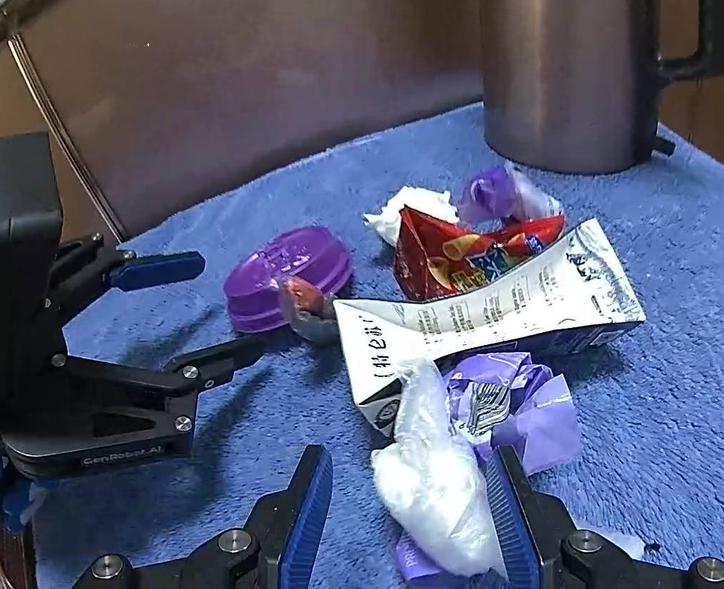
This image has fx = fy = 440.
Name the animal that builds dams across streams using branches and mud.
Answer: The beaver
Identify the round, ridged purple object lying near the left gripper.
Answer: It is a plastic lid, like the kind used on a takeaway cup.
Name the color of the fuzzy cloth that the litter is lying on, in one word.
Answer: Blue
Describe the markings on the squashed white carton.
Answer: It has dark printed Chinese characters and lines of small text on its white sides.
does the purple wrapper at 514,406 sit closer to the lens than the point at 415,235 does
True or false?
Answer: true
